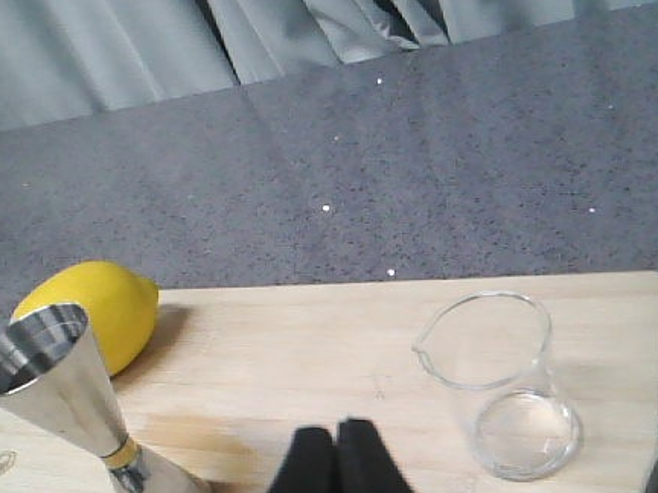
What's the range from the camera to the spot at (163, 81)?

82.1 cm

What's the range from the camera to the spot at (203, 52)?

77.8 cm

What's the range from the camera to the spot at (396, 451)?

32.3 cm

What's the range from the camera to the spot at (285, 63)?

74.5 cm

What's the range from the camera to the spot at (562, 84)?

54.6 cm

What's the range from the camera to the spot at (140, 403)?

41.2 cm

